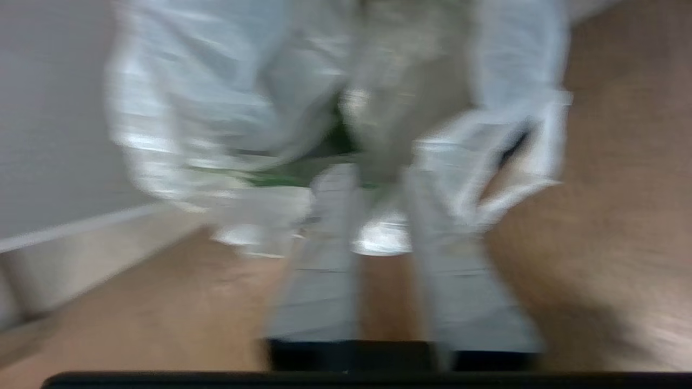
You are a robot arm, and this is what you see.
distance camera to point (665, 128):
35.0 cm.
point (70, 52) depth value:
42.3 cm.
distance from point (221, 33) to point (70, 52):
39.4 cm.
point (665, 348) z-depth:
37.6 cm.
nearer the camera, point (72, 67) or point (221, 33):
Point (221, 33).
point (258, 307) distance to camera:
69.8 cm.
point (658, 53) depth (from camera):
34.4 cm.
